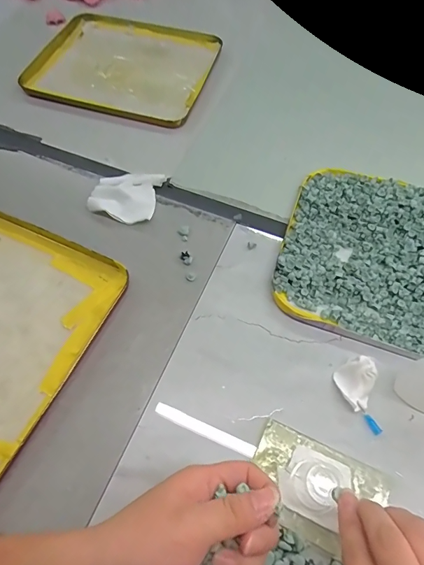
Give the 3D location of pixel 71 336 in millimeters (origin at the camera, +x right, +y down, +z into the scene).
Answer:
(-133, 51, 367)

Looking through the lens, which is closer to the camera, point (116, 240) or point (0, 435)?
point (0, 435)

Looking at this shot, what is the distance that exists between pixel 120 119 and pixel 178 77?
12.5cm

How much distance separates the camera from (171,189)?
464 mm

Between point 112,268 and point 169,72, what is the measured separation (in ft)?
1.04

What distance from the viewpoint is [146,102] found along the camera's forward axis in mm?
529

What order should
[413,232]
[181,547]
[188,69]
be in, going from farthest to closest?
1. [188,69]
2. [413,232]
3. [181,547]

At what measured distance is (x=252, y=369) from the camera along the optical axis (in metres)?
0.36

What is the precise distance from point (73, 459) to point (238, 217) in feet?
0.95

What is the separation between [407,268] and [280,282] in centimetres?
13.1

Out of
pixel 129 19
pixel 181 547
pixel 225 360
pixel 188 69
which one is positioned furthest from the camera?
pixel 129 19

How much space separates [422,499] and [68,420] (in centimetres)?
29.4

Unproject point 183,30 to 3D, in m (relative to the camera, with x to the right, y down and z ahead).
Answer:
(-0.044, -0.394, 0.606)

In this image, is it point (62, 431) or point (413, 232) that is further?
point (413, 232)

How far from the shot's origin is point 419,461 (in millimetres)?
321

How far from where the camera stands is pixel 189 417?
34.1 centimetres

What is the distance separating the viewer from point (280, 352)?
14.42 inches

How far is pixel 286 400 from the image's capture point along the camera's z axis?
345 millimetres

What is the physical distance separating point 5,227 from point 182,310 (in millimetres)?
222

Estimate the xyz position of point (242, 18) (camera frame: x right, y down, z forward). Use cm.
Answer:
(4.6, -40.1, 58.9)

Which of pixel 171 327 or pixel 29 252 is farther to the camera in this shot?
pixel 29 252

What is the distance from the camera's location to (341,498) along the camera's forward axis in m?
0.26

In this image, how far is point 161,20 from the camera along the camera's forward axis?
612 millimetres
